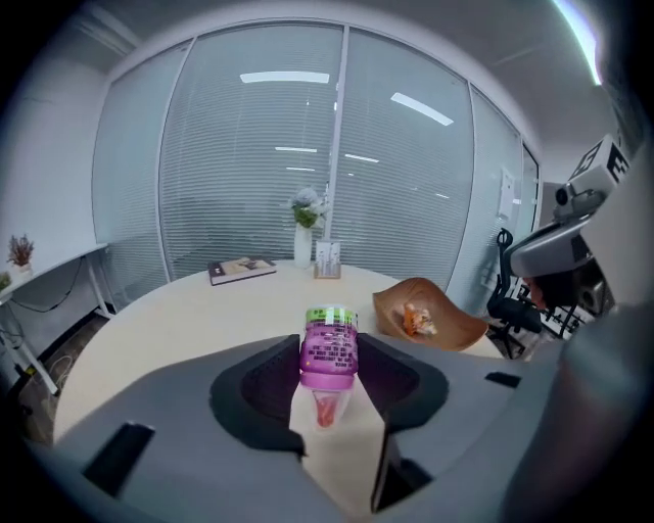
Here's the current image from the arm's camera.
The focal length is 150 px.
- Estimate the distance that separates point (x=391, y=289) and the small pink-purple packet at (x=330, y=350). [inches]
- 13.7 inches.
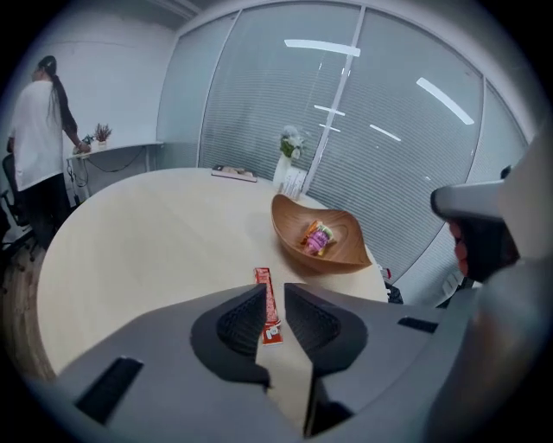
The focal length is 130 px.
- Estimate the distance that separates point (x=365, y=287) and point (x=305, y=145). [inches]
- 25.1 inches.
